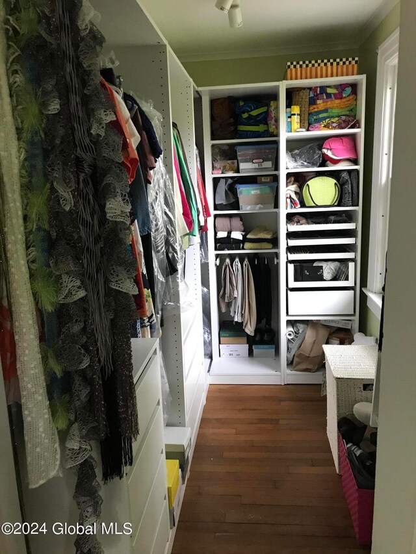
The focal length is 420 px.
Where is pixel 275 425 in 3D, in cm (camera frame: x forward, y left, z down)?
(274, -44, 97)

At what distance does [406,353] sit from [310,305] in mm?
1992

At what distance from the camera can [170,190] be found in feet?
6.57

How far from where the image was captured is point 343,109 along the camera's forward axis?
292 cm

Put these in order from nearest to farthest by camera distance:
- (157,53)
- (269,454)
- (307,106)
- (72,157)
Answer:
(72,157), (157,53), (269,454), (307,106)

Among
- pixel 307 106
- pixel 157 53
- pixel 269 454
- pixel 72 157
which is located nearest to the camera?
pixel 72 157

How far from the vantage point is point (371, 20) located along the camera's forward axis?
2.67m

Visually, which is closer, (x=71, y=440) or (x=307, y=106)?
(x=71, y=440)

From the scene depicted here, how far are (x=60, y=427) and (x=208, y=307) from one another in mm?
2462

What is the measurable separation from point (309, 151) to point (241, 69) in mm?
876

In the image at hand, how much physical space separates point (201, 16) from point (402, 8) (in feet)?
5.56

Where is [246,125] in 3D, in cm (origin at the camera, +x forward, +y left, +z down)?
(313, -29, -114)

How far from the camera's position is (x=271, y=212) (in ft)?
11.4

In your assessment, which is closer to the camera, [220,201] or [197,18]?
[197,18]

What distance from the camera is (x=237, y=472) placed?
2.30 m

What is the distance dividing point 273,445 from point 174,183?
5.40 feet

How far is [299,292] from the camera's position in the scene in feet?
10.2

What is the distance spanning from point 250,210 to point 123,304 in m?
2.27

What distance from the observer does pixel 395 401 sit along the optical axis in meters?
1.23

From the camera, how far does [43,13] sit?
90 centimetres

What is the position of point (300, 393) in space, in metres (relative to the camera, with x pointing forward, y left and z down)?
(3.14, -0.69, 0.88)

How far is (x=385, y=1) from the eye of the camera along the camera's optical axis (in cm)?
240

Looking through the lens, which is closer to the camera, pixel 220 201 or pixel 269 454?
pixel 269 454
